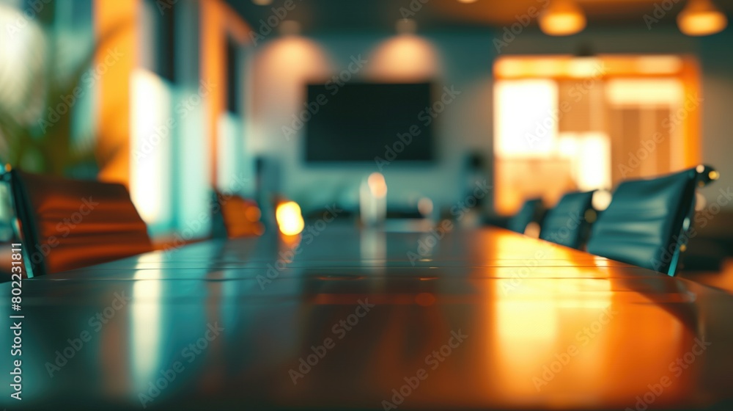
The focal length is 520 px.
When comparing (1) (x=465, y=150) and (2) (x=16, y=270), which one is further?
(1) (x=465, y=150)

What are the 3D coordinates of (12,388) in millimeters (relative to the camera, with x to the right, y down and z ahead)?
(-193, 100, 284)

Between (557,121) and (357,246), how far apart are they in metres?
6.50

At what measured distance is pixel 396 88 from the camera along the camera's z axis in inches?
254

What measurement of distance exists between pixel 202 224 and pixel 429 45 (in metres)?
3.50

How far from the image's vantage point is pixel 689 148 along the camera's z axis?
6840 mm

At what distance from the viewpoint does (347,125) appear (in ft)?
21.5

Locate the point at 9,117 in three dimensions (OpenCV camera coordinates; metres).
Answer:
(-1.49, -0.37, 2.17)

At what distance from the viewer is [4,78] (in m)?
2.18

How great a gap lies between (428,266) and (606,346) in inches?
22.6

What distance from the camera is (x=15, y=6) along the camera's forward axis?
2.81 metres

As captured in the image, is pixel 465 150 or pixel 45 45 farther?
pixel 465 150

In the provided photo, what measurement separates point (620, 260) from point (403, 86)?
5.29 meters

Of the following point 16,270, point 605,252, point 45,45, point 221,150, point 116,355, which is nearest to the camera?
point 116,355

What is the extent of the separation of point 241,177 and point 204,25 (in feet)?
6.26

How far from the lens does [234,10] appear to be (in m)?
5.87

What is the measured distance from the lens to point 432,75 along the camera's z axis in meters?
6.49

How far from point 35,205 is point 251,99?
5.63 meters

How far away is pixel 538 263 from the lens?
1.01 meters

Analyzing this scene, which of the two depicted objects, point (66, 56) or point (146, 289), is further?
point (66, 56)

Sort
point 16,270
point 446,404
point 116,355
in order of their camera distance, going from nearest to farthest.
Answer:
point 446,404 → point 116,355 → point 16,270

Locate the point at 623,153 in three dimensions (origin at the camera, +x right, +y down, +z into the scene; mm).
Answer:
(3570, -728, 7219)

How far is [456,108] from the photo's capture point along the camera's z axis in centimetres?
648
